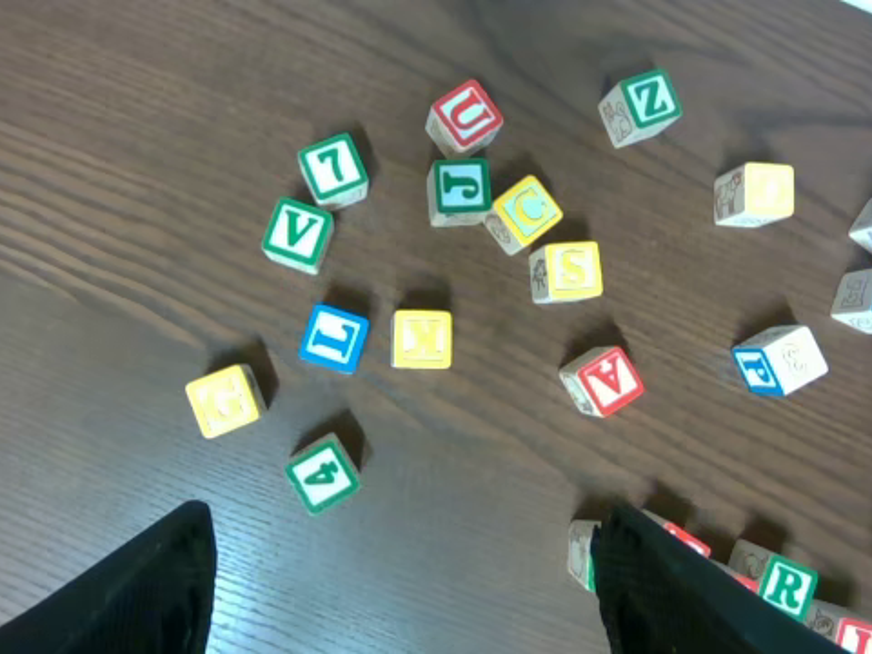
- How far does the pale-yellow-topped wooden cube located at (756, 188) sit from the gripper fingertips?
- approx. 333 mm
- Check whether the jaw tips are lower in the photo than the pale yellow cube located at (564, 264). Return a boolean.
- true
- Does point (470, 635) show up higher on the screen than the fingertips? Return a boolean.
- false
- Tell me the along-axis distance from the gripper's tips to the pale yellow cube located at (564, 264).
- approx. 233 mm
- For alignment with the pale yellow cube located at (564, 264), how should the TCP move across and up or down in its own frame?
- 90 mm to the right, 38 mm down
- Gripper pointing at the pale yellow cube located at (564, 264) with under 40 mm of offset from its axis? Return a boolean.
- false
